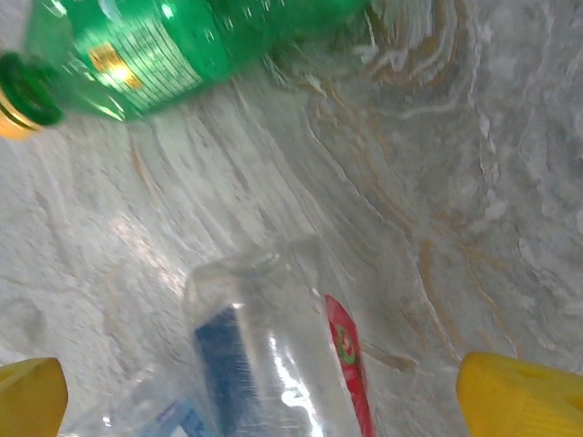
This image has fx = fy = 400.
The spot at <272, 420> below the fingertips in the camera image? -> yes
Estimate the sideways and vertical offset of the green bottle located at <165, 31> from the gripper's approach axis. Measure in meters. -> 0.028 meters left, 0.074 meters up
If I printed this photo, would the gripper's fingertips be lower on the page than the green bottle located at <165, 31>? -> yes
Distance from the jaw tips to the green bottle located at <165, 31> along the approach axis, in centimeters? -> roughly 6.2 centimeters
